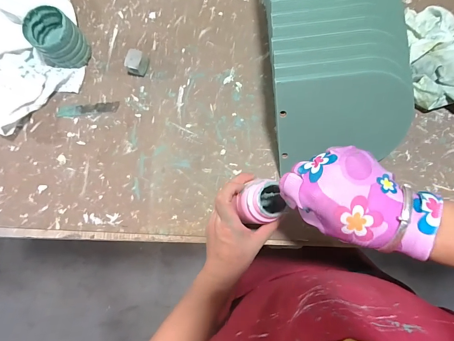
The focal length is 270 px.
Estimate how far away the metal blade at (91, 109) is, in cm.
43.6
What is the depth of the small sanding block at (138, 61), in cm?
42.6
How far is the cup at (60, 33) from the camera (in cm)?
42.0
